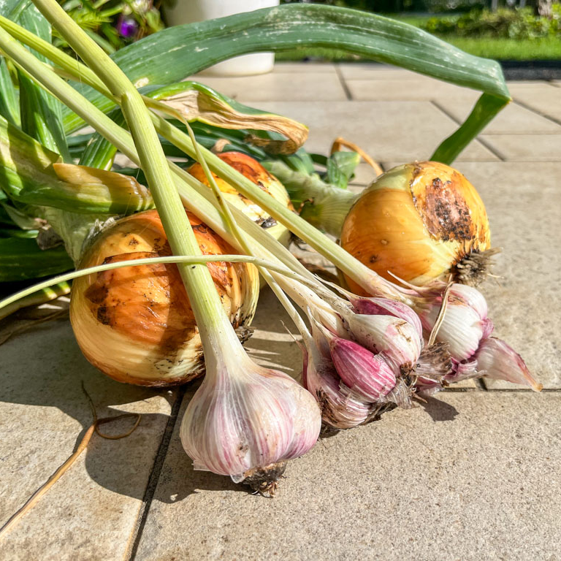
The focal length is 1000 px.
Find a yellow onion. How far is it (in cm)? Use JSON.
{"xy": [150, 303], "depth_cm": 42.5}
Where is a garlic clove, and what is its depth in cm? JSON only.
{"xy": [334, 395], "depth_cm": 41.0}
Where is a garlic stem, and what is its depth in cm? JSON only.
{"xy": [188, 146], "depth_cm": 47.1}
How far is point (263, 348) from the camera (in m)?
0.509
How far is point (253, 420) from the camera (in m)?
0.383
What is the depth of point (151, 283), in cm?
42.8
